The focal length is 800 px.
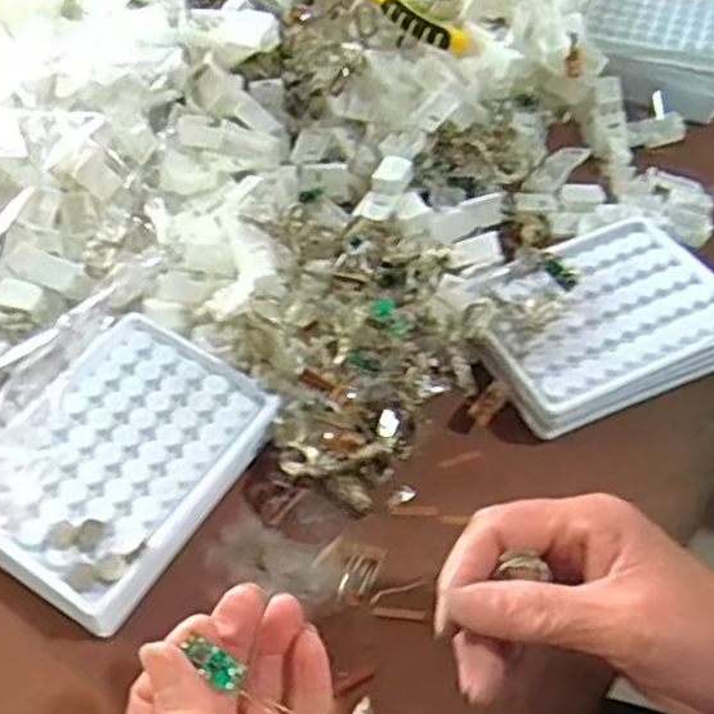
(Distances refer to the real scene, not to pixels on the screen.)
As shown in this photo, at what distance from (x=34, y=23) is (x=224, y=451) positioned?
0.933ft

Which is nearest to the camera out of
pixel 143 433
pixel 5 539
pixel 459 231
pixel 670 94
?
pixel 5 539

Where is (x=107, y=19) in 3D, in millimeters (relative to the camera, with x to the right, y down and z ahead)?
(-143, -194, 448)

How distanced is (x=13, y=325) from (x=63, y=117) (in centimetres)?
11.7

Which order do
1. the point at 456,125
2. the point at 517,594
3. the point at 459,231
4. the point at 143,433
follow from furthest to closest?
the point at 456,125 > the point at 459,231 > the point at 143,433 > the point at 517,594

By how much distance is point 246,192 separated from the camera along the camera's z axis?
17.41 inches

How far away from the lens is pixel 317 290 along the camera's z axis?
1.277ft

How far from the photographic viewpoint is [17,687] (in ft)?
1.047

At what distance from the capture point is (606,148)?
1.830ft

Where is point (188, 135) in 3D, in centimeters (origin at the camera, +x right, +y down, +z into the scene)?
(-9.7, -12.7, 45.3)

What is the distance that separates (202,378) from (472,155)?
0.253 m

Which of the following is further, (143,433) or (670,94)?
(670,94)

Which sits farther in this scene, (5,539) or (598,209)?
(598,209)

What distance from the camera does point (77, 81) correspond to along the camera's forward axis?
432 millimetres

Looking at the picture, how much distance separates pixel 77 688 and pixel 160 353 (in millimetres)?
156

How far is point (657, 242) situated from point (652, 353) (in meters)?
0.082

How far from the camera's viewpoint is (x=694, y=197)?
1.716 ft

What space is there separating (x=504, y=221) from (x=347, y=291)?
15.3 cm

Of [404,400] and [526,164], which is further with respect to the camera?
[526,164]

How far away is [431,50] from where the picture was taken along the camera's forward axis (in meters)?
0.543

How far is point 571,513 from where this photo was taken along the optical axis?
11.12 inches

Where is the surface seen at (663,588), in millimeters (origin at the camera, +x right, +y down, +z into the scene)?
(100, 76, 270)

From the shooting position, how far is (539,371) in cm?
40.6
